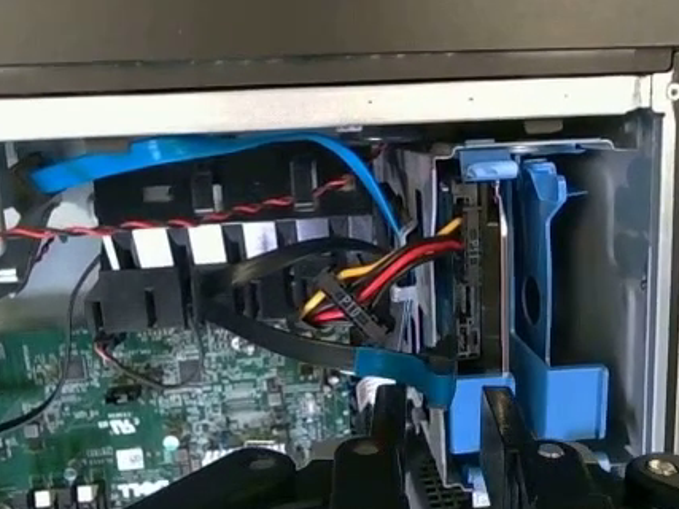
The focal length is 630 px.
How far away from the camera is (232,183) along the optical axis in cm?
24.0

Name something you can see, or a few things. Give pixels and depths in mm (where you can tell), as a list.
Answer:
- blue flat cable (169,151)
- disk (523,296): 251 mm

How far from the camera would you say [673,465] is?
102 millimetres

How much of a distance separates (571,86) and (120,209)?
16.7 cm

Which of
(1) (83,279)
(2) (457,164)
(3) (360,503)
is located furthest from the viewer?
(1) (83,279)

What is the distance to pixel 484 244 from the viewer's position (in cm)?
19.8

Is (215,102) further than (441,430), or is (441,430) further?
(441,430)

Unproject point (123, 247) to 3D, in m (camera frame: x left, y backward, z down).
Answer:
(0.083, -0.250, -0.003)

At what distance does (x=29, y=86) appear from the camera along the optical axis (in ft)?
0.549

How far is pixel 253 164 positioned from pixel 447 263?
0.276 feet

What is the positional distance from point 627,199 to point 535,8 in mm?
82

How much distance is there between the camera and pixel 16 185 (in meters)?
0.198

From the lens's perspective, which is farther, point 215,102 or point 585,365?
point 585,365

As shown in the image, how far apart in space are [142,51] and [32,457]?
26.8cm

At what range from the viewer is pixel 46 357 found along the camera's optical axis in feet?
1.109

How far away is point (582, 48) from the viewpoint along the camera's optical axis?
0.169 metres

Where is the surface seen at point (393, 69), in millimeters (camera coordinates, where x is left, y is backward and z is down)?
(-15, -170, -51)

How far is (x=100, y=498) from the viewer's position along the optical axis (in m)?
0.350
